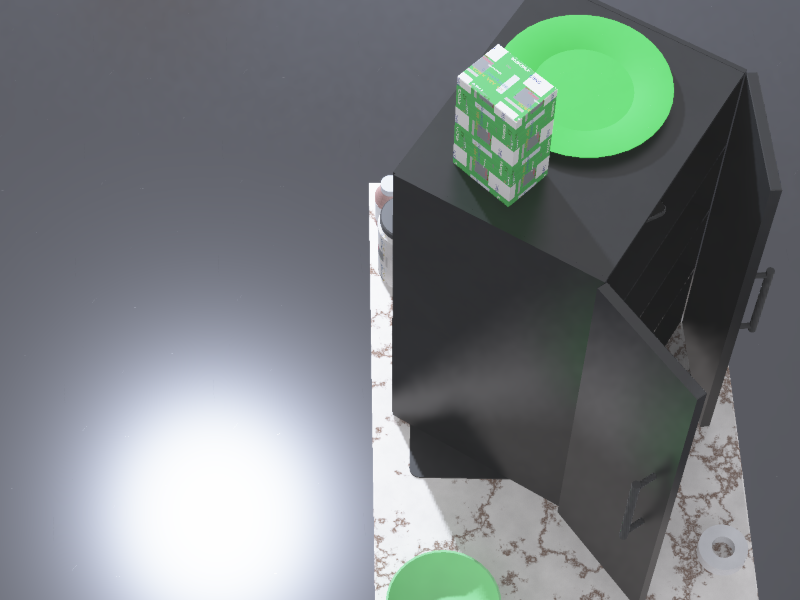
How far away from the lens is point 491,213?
2.20 meters

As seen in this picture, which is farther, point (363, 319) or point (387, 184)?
point (363, 319)

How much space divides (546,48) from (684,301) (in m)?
0.59

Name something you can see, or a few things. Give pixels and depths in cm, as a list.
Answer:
- plate [598,82]: 229.3 cm

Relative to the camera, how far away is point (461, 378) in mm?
2523

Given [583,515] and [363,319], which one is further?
[363,319]

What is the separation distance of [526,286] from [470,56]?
1.92 metres

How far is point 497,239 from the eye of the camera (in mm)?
2204

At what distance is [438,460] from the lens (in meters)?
2.69

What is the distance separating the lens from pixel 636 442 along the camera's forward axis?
2.28m

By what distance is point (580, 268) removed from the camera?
2.16m

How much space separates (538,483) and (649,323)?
27.1 cm

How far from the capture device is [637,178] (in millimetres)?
2223

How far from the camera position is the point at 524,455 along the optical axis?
2593 millimetres

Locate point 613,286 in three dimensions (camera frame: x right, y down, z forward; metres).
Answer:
(0.261, -0.017, 2.318)

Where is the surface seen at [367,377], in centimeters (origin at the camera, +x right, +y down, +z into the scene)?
(-6.3, 15.1, 368.2)

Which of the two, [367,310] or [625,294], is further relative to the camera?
[367,310]

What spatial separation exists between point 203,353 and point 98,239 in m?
0.35
